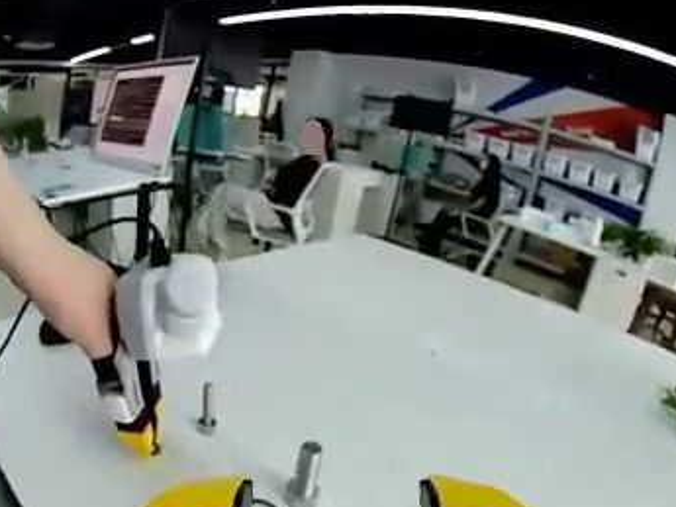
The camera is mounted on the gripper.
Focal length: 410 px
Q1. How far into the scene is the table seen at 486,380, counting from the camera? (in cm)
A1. The depth is 58.5cm.

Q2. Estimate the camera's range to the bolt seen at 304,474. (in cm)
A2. The depth is 30.6cm.

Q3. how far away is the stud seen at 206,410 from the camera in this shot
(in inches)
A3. Somewhere near 14.7in.

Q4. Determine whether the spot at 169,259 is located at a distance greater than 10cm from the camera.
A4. Yes

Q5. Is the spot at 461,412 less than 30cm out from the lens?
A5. No

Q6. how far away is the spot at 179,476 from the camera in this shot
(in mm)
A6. 312mm from the camera.

